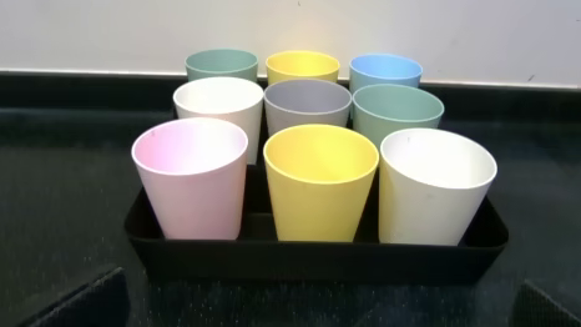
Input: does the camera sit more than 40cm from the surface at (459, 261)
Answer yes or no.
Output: no
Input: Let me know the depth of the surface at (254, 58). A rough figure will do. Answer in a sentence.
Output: The camera sees the surface at (254, 58) at a depth of 42cm.
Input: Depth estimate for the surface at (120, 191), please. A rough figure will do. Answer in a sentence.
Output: From the lens, the surface at (120, 191) is about 36cm away.
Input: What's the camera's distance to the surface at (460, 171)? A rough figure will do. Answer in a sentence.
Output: The camera is separated from the surface at (460, 171) by 28cm.
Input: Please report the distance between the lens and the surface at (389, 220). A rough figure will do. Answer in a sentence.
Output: The image puts the surface at (389, 220) at a depth of 27cm.
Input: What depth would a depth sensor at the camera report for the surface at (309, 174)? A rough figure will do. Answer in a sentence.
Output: Along the camera's viewing axis, the surface at (309, 174) is 31cm out.
